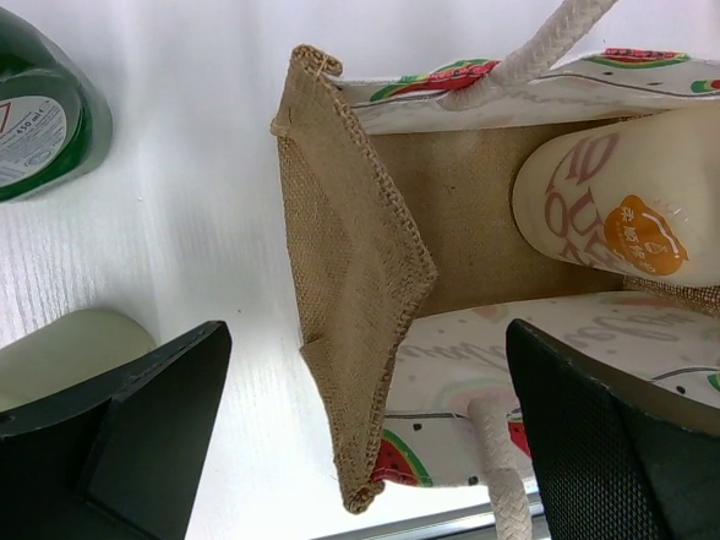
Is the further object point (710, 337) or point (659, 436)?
point (710, 337)

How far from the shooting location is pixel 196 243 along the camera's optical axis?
0.871 feet

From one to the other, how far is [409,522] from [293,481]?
0.277 ft

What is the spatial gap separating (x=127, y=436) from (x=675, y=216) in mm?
199

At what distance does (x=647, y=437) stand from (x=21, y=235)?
0.287 meters

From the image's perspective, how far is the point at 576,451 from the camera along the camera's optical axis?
0.097 m

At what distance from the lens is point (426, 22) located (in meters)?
0.273

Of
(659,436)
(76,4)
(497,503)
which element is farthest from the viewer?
(76,4)

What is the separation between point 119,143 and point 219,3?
0.092 m

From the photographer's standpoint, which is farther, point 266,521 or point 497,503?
point 266,521

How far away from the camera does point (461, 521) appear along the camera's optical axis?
32.1cm

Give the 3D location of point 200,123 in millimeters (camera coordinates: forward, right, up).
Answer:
(258, -86, 79)

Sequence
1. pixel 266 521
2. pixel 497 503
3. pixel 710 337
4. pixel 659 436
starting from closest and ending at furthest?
1. pixel 659 436
2. pixel 497 503
3. pixel 710 337
4. pixel 266 521

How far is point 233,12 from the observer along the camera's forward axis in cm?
25.4

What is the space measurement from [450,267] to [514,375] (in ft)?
0.505

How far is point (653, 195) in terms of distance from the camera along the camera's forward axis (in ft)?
0.626

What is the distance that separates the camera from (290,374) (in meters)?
0.285

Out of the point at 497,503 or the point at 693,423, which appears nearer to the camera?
the point at 693,423

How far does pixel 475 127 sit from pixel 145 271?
20.2cm

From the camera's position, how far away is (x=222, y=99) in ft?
0.847

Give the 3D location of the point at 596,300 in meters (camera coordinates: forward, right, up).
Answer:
(0.274, 0.136, -0.018)

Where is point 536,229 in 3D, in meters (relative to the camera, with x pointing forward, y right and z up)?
(0.270, 0.100, 0.023)

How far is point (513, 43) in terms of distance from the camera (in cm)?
28.5
